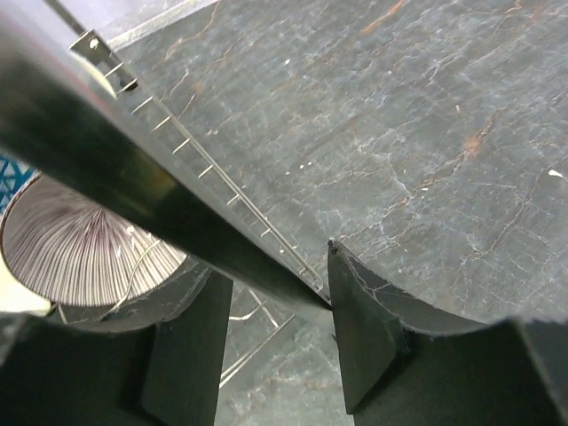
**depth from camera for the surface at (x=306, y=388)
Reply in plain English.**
Looks like 229 mm.

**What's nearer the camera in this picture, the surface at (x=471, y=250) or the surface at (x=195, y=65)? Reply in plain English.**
The surface at (x=471, y=250) is in front.

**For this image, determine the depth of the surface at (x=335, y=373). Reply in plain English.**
Roughly 228 mm from the viewpoint.

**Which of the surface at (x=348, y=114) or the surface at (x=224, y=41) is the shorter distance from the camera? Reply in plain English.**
Going with the surface at (x=348, y=114).

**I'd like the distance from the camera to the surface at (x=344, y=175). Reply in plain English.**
Somewhere near 286 mm.

